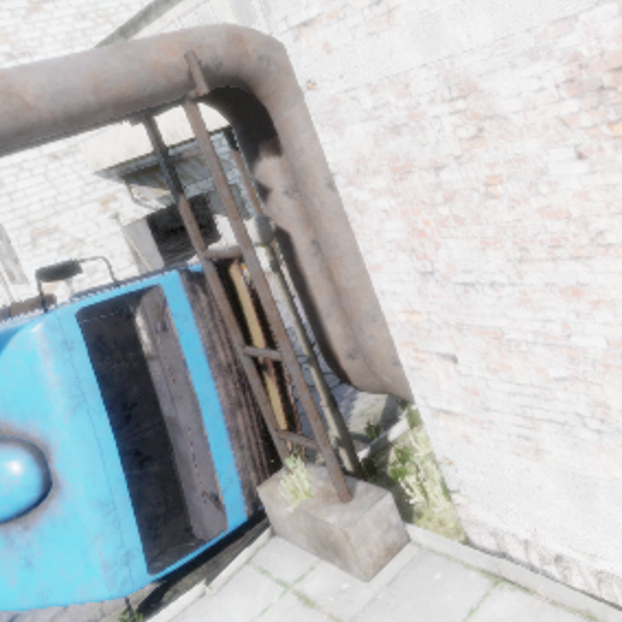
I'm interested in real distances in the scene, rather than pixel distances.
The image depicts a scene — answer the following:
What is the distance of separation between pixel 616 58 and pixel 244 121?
4.76 m

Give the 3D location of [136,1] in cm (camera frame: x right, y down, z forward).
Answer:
(-592, -1074, 2422)

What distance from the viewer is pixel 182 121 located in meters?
17.1

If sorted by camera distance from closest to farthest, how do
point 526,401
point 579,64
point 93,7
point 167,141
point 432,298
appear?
point 579,64, point 526,401, point 432,298, point 167,141, point 93,7

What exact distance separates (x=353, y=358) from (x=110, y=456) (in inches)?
101

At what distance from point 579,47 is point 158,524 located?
787 cm

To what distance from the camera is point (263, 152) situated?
7550 mm

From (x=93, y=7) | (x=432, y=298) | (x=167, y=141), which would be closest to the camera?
(x=432, y=298)

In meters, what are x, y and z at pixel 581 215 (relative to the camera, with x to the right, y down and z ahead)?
(1.67, -0.57, 4.07)

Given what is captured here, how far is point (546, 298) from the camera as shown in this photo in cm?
465

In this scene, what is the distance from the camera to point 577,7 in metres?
3.40

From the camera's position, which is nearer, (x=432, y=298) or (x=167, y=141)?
(x=432, y=298)

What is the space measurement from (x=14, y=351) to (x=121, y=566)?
2.30m

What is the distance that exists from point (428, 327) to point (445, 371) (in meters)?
0.41

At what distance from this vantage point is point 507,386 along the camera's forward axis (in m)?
5.45

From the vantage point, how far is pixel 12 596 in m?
8.28

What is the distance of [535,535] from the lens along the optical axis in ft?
19.9

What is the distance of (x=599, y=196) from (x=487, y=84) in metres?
1.01

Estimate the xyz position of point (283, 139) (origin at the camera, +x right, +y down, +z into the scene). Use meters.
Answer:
(-0.25, -1.72, 6.94)

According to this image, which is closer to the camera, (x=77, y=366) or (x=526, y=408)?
(x=526, y=408)

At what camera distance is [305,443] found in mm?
7603

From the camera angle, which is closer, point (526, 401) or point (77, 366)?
point (526, 401)

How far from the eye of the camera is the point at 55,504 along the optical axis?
7757 mm
